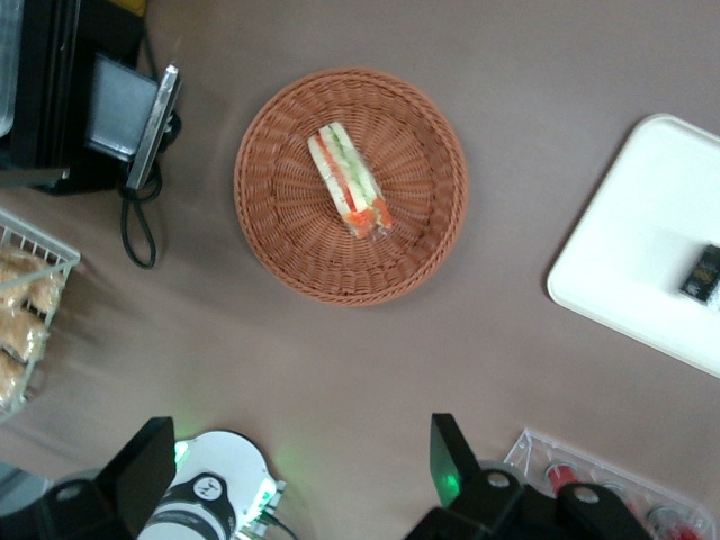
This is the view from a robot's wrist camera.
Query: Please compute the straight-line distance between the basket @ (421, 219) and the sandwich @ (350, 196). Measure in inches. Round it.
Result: 5 inches
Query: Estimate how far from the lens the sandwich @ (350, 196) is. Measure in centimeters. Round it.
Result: 49 centimeters
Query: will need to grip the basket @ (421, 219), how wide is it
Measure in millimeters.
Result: 295 millimeters
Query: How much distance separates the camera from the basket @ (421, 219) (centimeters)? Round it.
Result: 59 centimeters
